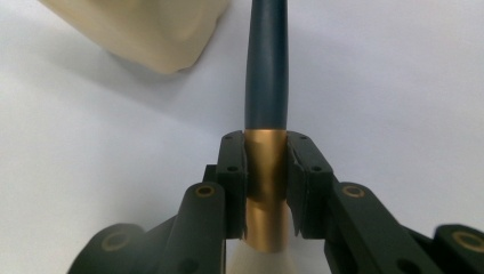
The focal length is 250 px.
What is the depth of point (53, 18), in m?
0.179
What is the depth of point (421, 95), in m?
0.143
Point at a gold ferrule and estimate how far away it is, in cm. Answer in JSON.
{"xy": [266, 235], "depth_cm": 8.4}
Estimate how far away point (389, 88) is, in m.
0.146
